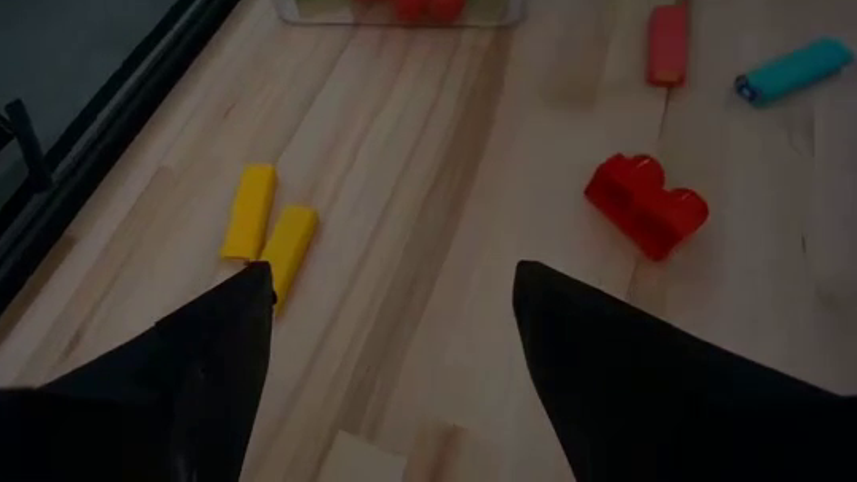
Q1. will need to grip the red block near (657, 213), how wide is it
Measure in meters. Use a full sentence.
A1. The real width of the red block near (657, 213) is roughly 0.037 m.

Q2. What depth does the camera see the red block near (657, 213) at, in meters? Use a full sentence.
A2. In this image, the depth of the red block near (657, 213) is roughly 0.297 m.

Q3. What size is the red block near (657, 213) along its longest edge, in meters? Use a full sentence.
A3. The length of the red block near (657, 213) is about 0.062 m.

